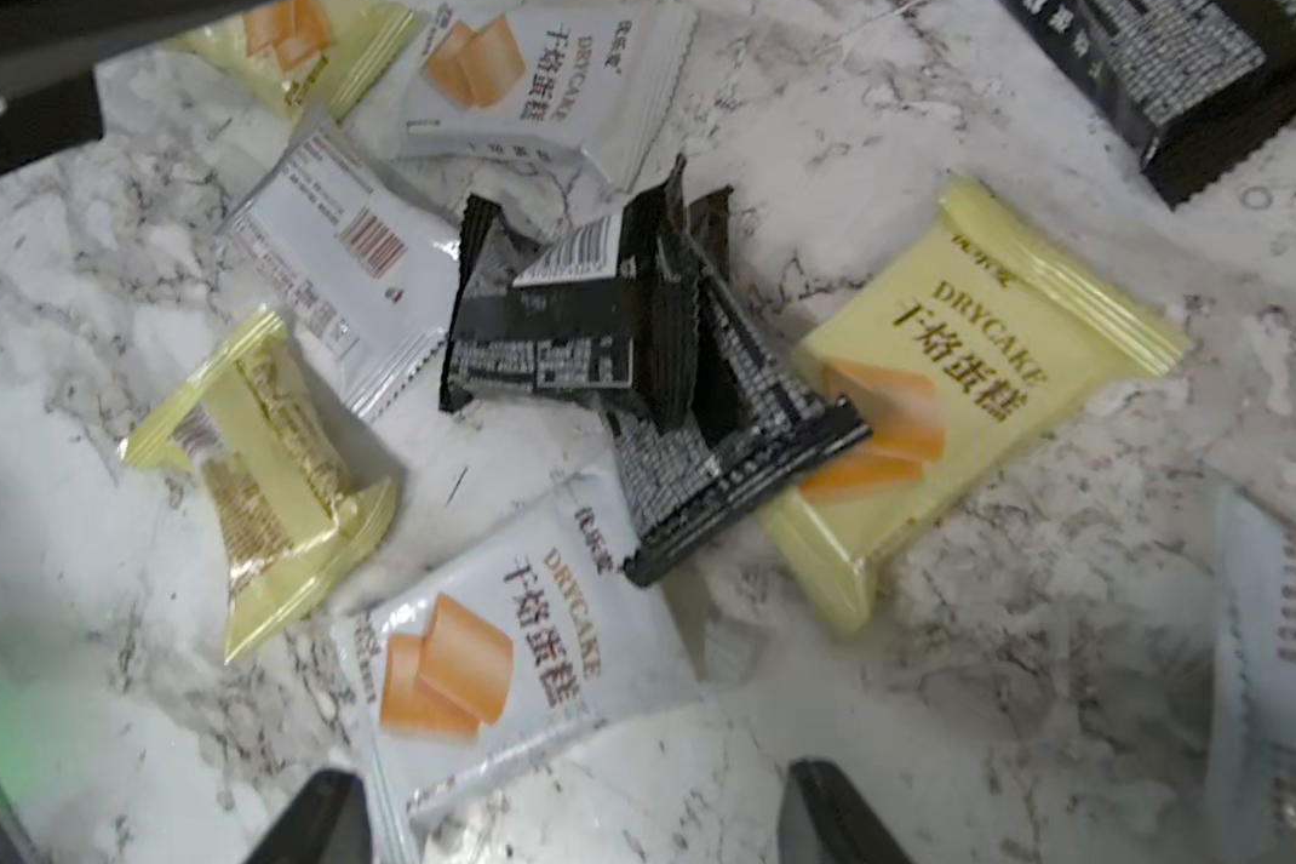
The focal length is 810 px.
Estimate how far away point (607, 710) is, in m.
0.168
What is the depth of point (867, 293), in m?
0.183
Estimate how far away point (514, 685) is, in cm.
17.5
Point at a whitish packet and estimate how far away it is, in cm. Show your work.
Location: (525, 648)
Edges: (360, 750), (636, 586)
Size in the image = √((636 - 360)² + (750 - 586)²) = 321 px
Real size ≈ 7.2 cm
Depth = focal length · real size / size in the image = 810 · 7.2 / 321 = 18.2 cm
